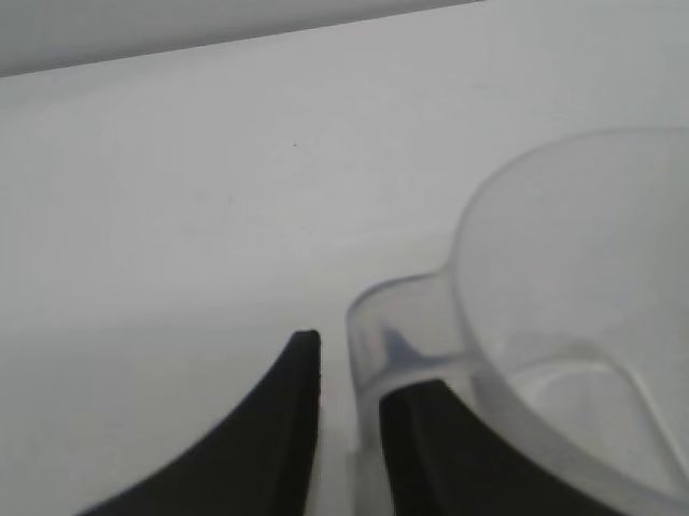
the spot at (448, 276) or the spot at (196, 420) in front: the spot at (196, 420)
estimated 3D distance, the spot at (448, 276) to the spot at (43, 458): 12.5 cm
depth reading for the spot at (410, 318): 16.8 cm
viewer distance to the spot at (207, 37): 33.2 cm
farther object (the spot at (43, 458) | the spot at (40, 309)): the spot at (40, 309)
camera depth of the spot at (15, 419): 15.5 cm
